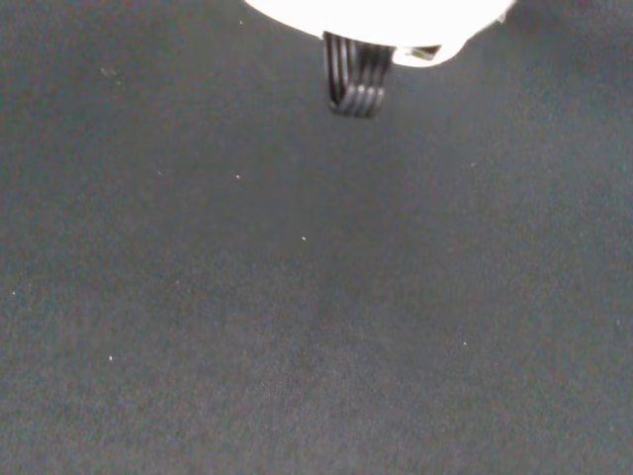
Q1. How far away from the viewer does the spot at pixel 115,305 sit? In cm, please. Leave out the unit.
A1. 23.3

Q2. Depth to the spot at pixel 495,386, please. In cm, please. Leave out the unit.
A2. 24.4

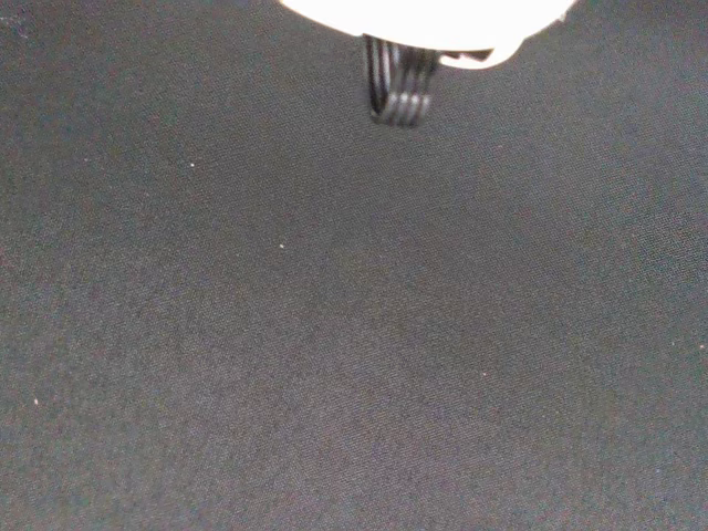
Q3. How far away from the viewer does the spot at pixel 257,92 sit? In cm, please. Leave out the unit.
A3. 20.6

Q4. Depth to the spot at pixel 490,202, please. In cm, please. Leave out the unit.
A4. 21.7

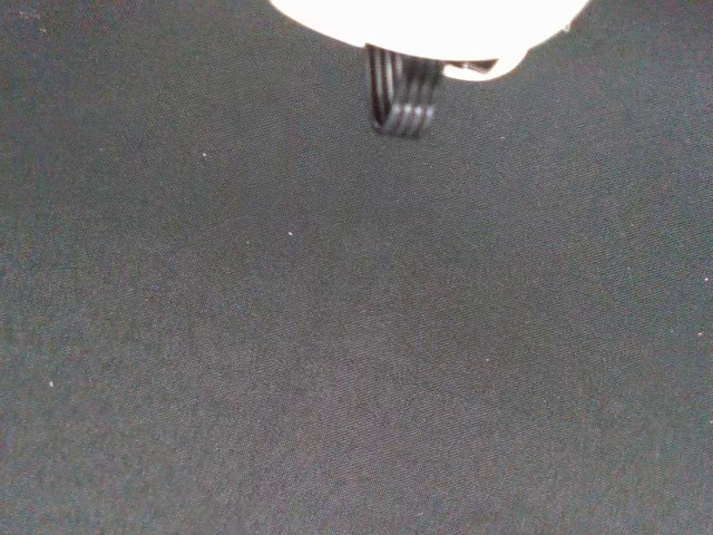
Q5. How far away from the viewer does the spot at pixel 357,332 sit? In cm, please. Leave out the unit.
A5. 22.2

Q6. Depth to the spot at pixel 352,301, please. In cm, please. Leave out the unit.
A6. 22.2

